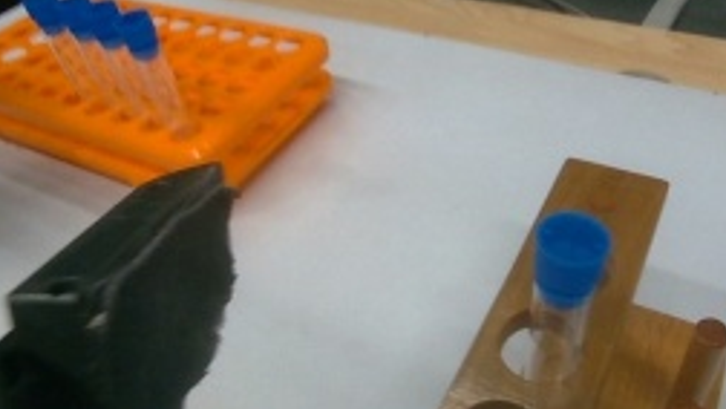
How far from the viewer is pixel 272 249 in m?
0.325

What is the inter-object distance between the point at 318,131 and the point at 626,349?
226mm

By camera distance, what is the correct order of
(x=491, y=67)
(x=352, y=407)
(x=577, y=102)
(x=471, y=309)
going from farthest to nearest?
(x=491, y=67) → (x=577, y=102) → (x=471, y=309) → (x=352, y=407)

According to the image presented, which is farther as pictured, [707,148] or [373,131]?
[373,131]

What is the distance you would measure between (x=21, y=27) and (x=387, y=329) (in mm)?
359

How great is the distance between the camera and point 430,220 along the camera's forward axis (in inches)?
12.60

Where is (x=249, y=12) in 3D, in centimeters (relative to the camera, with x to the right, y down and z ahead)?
(-9.4, -16.1, 52.5)

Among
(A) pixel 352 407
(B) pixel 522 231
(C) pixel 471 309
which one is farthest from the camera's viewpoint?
(B) pixel 522 231

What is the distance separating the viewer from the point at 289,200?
1.150ft

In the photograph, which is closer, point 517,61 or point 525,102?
point 525,102

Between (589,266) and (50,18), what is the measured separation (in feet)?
0.959

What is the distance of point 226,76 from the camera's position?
367 millimetres

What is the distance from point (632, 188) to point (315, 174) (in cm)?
20.0

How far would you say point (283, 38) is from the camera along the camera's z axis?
385 mm

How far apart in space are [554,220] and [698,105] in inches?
10.46

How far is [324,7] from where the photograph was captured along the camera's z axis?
55.3cm

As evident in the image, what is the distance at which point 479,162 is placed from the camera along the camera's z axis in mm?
346

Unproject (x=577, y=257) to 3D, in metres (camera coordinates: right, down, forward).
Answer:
(0.047, 0.012, 0.133)

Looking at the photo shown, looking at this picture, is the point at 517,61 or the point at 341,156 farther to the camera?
the point at 517,61

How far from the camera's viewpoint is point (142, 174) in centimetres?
35.2

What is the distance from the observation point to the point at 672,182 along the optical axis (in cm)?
30.8

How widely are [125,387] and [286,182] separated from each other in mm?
297

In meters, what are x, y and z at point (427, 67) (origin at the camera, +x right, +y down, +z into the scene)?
(0.045, -0.094, 0.423)
